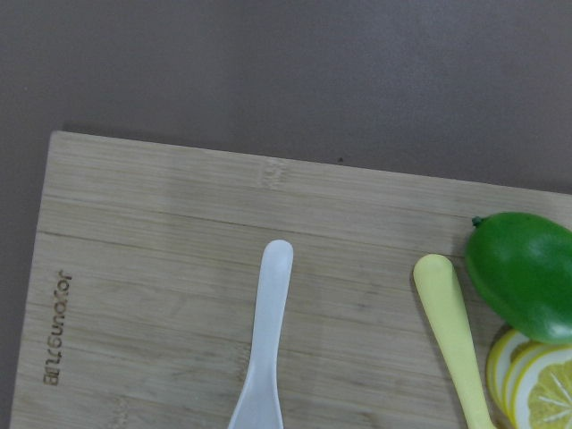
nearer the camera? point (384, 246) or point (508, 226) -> Point (508, 226) is closer to the camera.
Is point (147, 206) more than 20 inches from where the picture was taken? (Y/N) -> N
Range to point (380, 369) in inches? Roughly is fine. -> Roughly 9 inches from the viewpoint.
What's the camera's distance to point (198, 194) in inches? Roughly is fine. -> Depth: 10 inches.
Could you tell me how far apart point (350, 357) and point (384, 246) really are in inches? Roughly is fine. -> About 3 inches apart.
